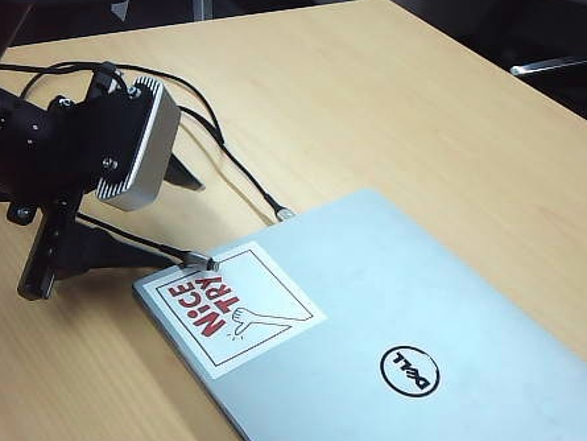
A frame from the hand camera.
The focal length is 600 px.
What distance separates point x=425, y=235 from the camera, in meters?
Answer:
0.493 m
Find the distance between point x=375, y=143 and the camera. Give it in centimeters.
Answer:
63.1 cm
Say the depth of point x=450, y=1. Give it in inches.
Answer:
85.9 in
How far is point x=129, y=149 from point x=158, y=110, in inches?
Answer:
1.0 in
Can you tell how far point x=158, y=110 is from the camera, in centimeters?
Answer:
33.4 cm
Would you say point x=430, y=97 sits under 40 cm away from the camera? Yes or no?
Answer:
No
